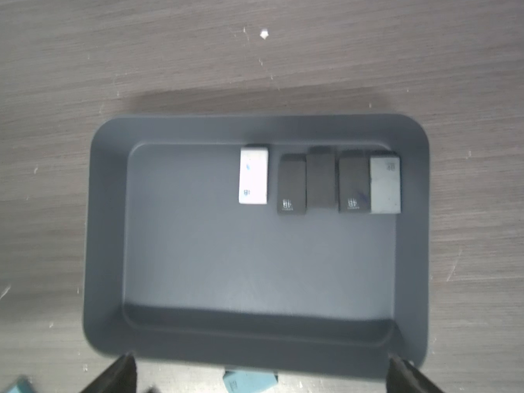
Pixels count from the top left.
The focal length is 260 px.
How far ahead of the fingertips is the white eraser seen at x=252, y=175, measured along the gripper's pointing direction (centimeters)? 16.2 centimeters
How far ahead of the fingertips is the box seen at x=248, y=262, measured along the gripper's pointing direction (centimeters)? 13.7 centimeters
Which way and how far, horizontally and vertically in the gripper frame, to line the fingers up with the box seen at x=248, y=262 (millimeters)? 18 millimeters left, then 55 millimeters down
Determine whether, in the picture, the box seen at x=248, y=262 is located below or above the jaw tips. above
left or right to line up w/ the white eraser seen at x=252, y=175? left
